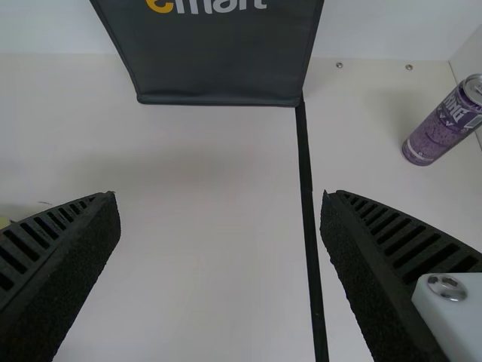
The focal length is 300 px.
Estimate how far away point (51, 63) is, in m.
0.573
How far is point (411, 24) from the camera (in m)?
0.534
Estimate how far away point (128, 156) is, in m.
0.492
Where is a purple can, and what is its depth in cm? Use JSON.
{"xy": [456, 118], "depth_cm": 39.2}
